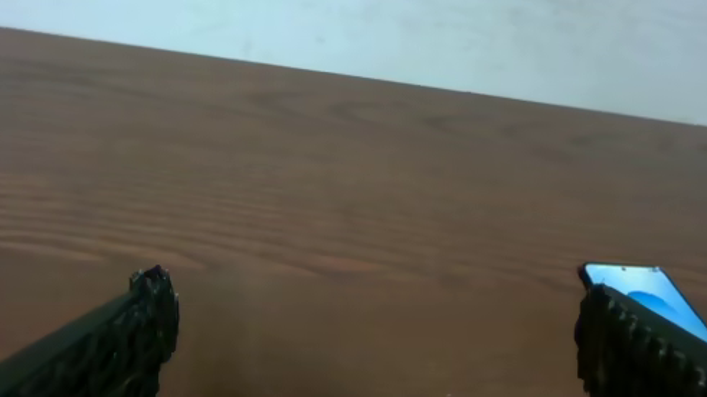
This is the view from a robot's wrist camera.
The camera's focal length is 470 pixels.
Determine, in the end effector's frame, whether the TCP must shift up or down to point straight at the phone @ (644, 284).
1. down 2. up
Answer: 1
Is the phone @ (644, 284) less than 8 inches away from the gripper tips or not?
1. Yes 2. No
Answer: 2
